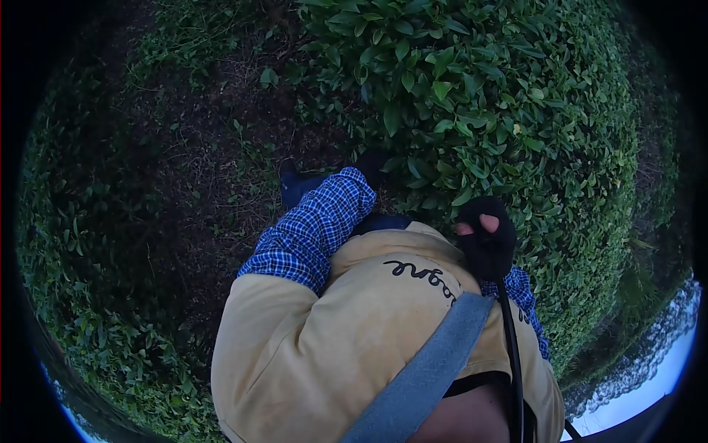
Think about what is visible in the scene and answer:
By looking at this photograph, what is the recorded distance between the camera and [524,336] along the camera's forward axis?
0.175m

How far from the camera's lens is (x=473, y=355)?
160 mm

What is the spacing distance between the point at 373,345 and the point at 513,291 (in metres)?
0.247

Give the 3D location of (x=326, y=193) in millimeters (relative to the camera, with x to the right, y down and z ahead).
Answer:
(-56, -56, 344)

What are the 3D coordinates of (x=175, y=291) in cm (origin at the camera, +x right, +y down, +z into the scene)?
(-132.0, 43.1, 115.2)

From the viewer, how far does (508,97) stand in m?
0.241

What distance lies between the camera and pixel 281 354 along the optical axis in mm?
129

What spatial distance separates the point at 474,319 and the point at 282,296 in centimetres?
18.7

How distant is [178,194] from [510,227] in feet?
4.522

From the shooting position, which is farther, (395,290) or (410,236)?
(410,236)

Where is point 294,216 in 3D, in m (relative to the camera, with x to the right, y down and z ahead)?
(-0.095, -0.019, 0.306)

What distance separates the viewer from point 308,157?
1.044 meters

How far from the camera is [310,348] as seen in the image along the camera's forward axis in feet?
0.441

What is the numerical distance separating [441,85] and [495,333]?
29.8 centimetres

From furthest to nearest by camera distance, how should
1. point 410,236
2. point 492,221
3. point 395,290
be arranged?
point 410,236, point 492,221, point 395,290

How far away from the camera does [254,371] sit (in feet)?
0.388

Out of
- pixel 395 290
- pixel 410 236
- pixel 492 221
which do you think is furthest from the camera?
pixel 410 236

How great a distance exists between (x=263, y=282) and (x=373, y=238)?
0.566 feet

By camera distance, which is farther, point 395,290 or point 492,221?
point 492,221

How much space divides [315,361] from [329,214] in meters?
0.232

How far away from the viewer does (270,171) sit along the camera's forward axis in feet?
3.389

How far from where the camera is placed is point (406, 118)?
0.369 metres
